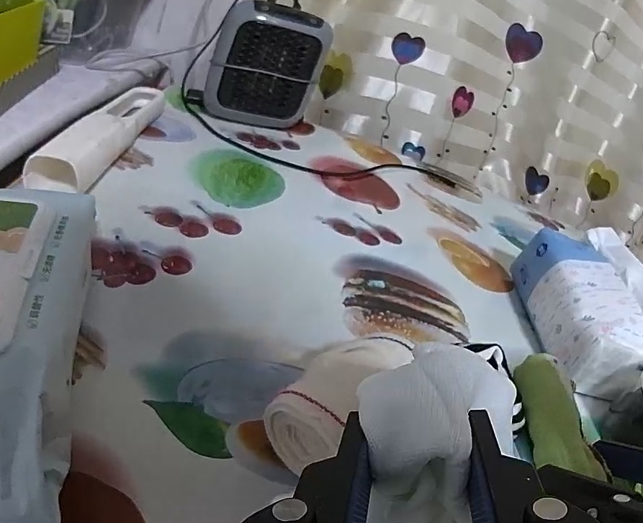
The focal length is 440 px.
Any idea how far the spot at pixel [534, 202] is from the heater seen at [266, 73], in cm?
About 49.9 cm
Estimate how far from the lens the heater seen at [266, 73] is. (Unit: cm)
About 43.4 cm
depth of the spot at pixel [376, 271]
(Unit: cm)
About 31.8 cm
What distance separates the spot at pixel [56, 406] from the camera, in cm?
About 12.5 cm
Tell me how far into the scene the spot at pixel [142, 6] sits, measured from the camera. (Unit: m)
About 0.591 m
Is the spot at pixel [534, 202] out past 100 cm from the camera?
No
